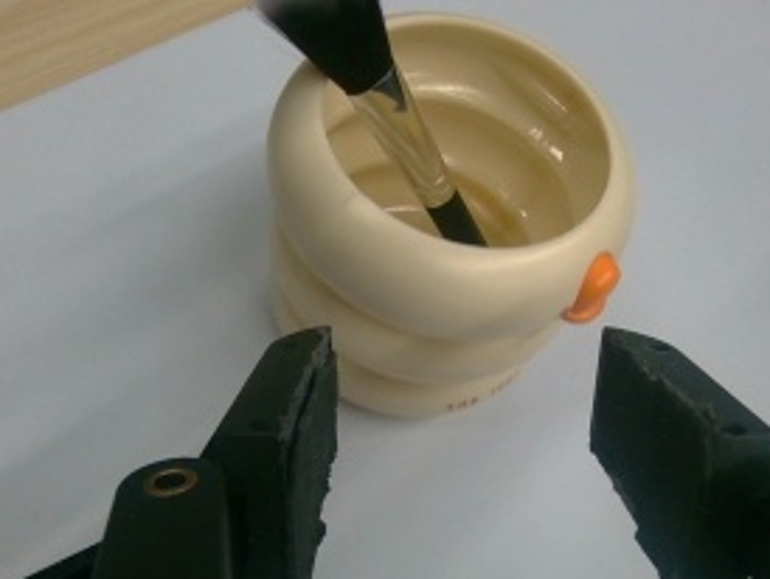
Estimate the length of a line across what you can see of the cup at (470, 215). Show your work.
Real span ~ 9.2 cm
Edge pixels: (276, 215), (630, 215)
Span in pixels = 630 - 276 = 354 px
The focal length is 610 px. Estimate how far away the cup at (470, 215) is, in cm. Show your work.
Depth = focal length * real span / span in pixels = 610 * 9.2 / 354 = 15.9 cm
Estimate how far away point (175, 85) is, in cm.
26.9
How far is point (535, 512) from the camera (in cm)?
21.9
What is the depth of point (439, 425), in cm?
22.7
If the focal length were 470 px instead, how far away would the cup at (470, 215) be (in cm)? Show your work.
Depth = focal length * real span / span in pixels = 470 * 9.2 / 354 = 12.2 cm
